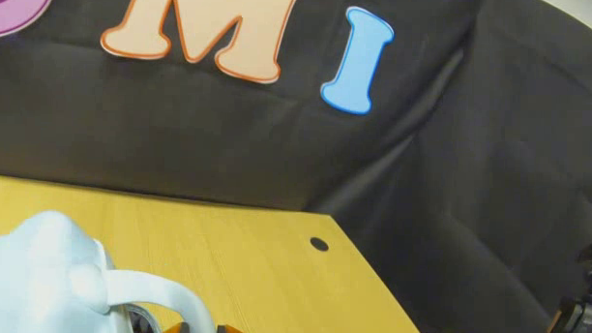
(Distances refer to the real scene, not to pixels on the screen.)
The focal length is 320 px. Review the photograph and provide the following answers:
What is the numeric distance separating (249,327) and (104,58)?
0.549m

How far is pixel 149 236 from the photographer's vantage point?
19.81 inches

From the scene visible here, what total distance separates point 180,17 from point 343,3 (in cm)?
35.7

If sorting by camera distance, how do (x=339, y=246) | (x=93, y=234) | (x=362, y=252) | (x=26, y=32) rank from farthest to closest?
(x=362, y=252)
(x=339, y=246)
(x=93, y=234)
(x=26, y=32)

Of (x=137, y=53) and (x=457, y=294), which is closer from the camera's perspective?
(x=137, y=53)

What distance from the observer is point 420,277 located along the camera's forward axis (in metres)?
0.935

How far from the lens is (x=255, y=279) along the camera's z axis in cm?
53.4

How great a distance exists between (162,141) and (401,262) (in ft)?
2.885

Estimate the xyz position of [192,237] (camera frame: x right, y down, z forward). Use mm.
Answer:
(-198, 156, 559)

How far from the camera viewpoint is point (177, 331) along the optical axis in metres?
0.109

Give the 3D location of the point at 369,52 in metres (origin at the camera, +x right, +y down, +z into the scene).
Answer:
(0.190, -0.307, 0.691)

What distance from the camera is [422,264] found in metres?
0.943

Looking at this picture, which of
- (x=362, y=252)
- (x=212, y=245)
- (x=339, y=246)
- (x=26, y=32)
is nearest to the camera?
(x=26, y=32)

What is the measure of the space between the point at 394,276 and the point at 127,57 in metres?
1.063

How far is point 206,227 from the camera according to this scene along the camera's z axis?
606mm

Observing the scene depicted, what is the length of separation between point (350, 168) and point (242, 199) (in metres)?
0.326

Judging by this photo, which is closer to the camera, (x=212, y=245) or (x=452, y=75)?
(x=212, y=245)

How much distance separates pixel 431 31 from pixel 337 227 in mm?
713

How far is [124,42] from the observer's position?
40.8 cm

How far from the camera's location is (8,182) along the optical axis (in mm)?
419

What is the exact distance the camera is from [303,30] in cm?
57.5

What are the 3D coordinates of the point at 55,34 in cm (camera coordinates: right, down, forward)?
(-34.8, -25.8, 33.7)

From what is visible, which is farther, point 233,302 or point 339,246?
point 339,246
